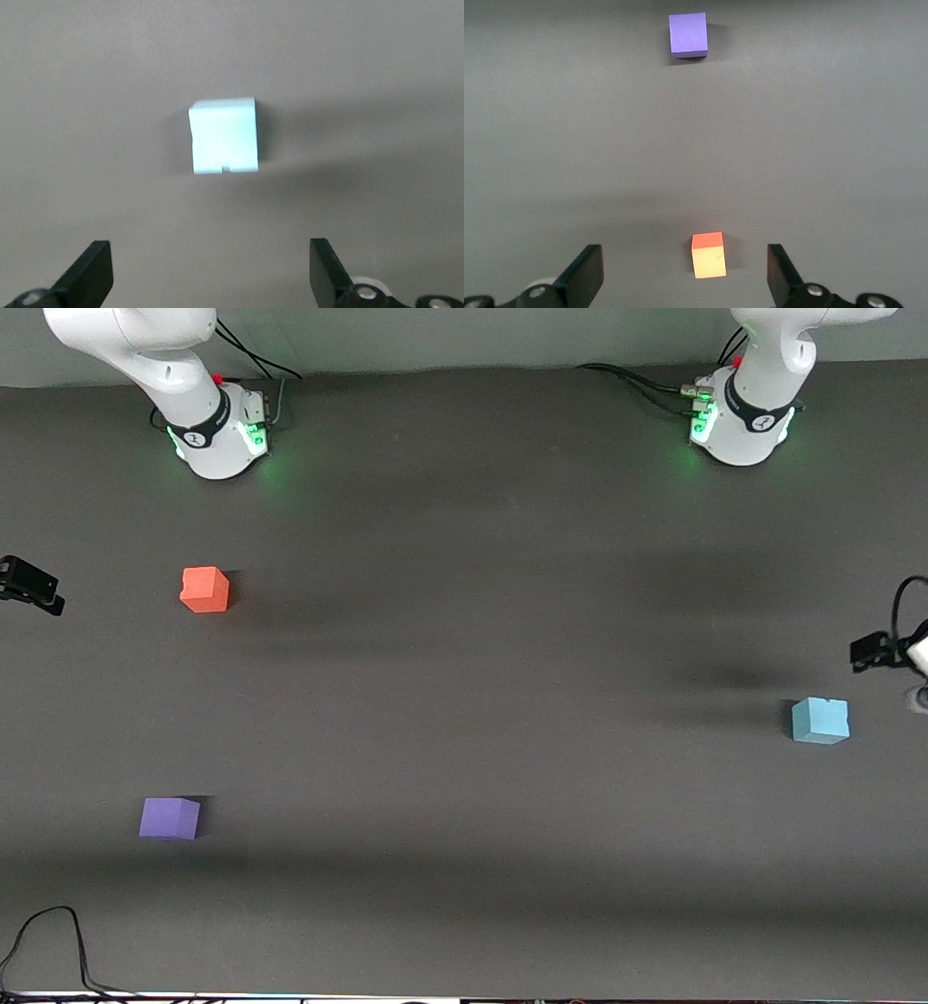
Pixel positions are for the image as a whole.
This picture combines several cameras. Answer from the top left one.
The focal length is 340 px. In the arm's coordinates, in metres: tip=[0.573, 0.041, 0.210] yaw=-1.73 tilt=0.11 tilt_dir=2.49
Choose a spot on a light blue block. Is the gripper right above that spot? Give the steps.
Light blue block: at (225, 136)
Going straight down, the gripper lands at: (231, 167)
Gap right in the picture ≈ -0.005 m
Gap up in the picture ≈ 0.030 m
Picture right, in the arm's axes = (cos(yaw), sin(yaw)) = (cos(-1.73), sin(-1.73)) = (-0.159, -0.987)
Picture up, in the arm's axes = (-sin(yaw), cos(yaw)) = (0.987, -0.159)
Move = gap right × picture right + gap up × picture up = -0.005 × (-0.159, -0.987) + 0.030 × (0.987, -0.159) = (0.030, 0.000) m
Goal = tip + move = (0.573, 0.041) + (0.030, 0.000) = (0.603, 0.041) m
Distance to move = √(0.030² + 0.000²) = 0.030 m
Lined up (within 0.02 m)? 0.030 ≥ 0.02, so no
